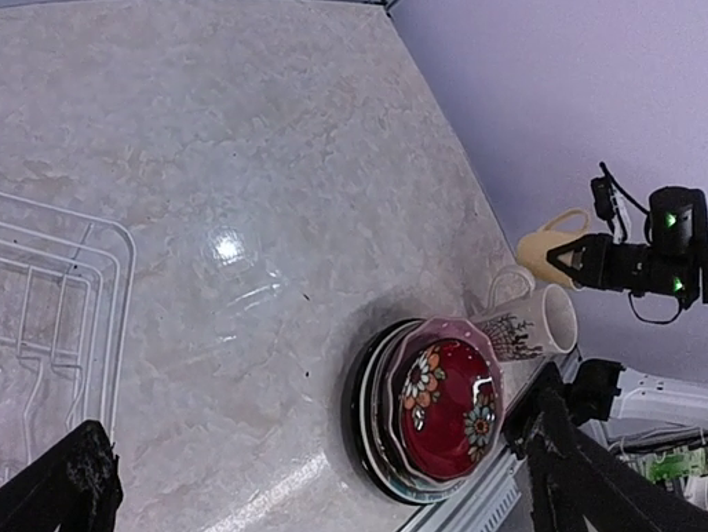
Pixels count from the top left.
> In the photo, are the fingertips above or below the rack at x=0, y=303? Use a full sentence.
In the photo, the fingertips are below the rack at x=0, y=303.
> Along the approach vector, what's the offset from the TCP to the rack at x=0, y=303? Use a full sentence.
Counting only the direction the gripper points, the rack at x=0, y=303 is ahead of the jaw tips by 20.8 centimeters.
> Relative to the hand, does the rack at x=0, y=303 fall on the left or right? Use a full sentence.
Compared with the jaws, the rack at x=0, y=303 is off to the left.
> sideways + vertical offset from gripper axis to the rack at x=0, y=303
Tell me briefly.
Shift 25.6 centimeters to the left and 13.2 centimeters down.
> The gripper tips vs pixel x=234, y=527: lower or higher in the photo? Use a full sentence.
The gripper tips are higher in the photo.
